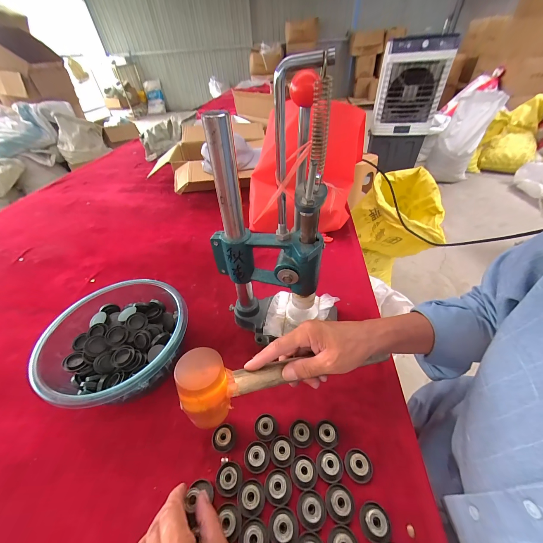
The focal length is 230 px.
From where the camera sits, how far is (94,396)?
0.963 ft

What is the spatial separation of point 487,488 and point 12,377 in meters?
0.700

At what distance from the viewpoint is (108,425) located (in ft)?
1.122

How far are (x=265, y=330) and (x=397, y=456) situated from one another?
0.244 m

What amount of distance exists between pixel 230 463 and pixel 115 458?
15.9 cm

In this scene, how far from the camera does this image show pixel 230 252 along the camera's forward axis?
33.6 cm

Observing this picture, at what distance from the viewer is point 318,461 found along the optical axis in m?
0.304

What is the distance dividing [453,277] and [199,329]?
181.0 cm

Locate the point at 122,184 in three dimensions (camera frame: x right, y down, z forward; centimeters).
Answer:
(-65.7, -38.3, 102.7)

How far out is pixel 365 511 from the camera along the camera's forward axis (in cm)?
27.1

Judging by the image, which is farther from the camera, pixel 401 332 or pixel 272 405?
pixel 272 405

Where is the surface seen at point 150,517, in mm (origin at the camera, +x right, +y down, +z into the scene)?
(-143, 289, 275)

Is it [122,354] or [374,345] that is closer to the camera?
[374,345]

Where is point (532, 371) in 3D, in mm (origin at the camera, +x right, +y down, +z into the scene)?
(243, 93, 217)

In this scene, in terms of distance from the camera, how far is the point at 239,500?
0.912 ft

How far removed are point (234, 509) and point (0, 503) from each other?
292 millimetres

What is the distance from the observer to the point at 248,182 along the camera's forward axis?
884 millimetres

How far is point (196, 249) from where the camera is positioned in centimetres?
65.2

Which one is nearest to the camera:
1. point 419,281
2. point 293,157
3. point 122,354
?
point 293,157

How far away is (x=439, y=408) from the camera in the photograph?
0.418m

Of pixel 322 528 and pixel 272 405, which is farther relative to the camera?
pixel 272 405

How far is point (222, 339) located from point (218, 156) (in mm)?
323

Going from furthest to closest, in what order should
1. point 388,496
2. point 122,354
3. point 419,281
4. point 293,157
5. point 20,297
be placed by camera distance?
point 419,281 → point 20,297 → point 122,354 → point 388,496 → point 293,157
